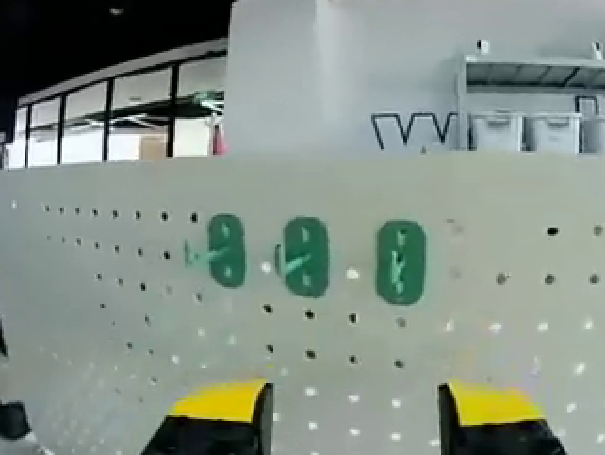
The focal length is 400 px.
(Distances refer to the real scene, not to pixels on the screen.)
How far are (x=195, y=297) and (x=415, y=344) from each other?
0.140 metres

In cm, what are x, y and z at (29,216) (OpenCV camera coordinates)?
(-27.0, -0.5, 32.6)

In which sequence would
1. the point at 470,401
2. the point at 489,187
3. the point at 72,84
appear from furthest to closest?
the point at 72,84 > the point at 489,187 > the point at 470,401

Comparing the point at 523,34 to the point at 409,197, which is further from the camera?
the point at 523,34

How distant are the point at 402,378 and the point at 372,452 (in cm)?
5.9

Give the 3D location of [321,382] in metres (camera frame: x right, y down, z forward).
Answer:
(0.010, 0.092, 0.225)

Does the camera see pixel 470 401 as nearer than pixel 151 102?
Yes

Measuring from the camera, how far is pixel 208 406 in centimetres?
9.1

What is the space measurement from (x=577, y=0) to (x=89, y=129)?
522.9 cm

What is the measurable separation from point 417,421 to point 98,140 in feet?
16.396

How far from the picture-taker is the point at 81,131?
447.1 centimetres

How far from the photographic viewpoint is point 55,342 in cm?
33.2

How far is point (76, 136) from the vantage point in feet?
14.862

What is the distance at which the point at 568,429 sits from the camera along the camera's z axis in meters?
0.174

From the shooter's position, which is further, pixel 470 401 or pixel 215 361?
pixel 215 361

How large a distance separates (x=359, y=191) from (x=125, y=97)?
467.1 centimetres

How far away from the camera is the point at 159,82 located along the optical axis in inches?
153.74

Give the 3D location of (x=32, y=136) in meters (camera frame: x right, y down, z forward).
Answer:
(-4.052, -1.231, 4.848)

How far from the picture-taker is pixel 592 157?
15.8 centimetres

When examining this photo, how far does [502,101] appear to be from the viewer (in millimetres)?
2308

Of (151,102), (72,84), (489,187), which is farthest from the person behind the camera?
(72,84)

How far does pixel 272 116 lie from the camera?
2667 mm

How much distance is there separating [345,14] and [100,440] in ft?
9.733
